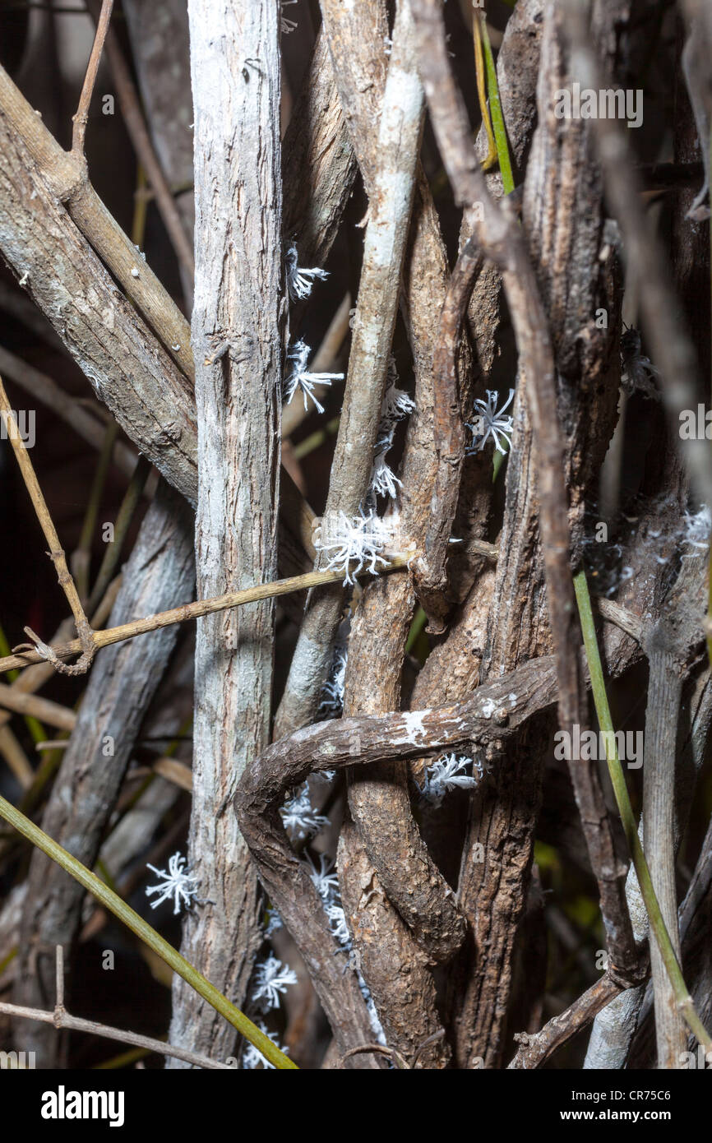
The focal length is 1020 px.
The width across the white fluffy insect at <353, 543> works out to 1.1 centimetres.
